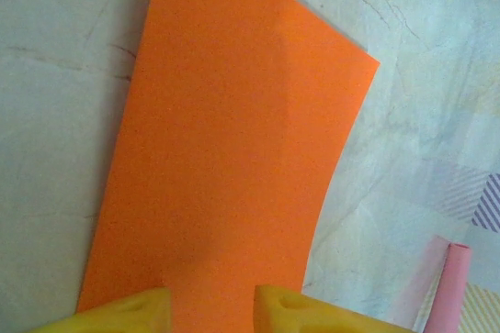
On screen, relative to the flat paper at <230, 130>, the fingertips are lower.
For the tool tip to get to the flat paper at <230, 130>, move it 0.01 m to the right, 0.04 m up and 0.02 m forward.
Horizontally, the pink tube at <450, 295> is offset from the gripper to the right.
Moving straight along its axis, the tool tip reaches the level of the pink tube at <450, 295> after 0.24 m.
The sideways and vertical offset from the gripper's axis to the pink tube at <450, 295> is 0.28 m to the right and 0.24 m down.
